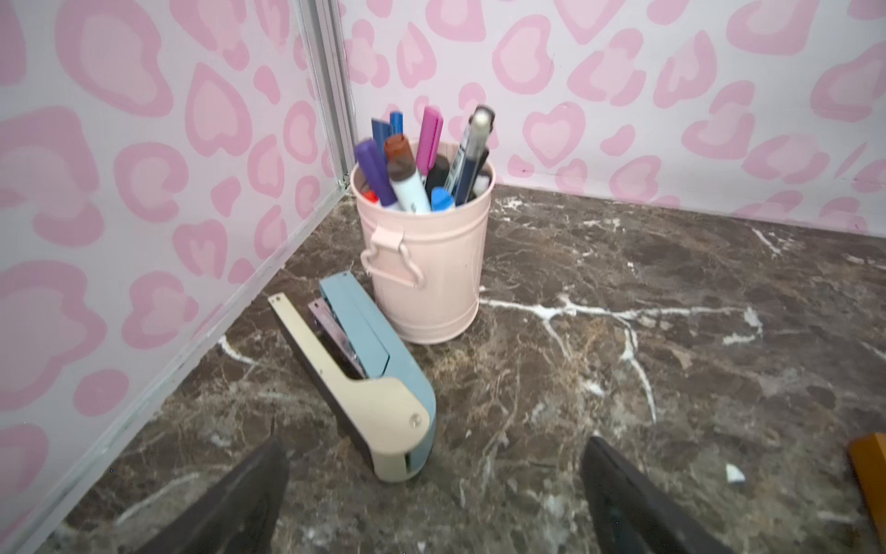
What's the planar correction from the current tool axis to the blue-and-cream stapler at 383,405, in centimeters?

2.5 to the left, 5.1 down

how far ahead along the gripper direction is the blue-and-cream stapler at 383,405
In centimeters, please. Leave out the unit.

6.5

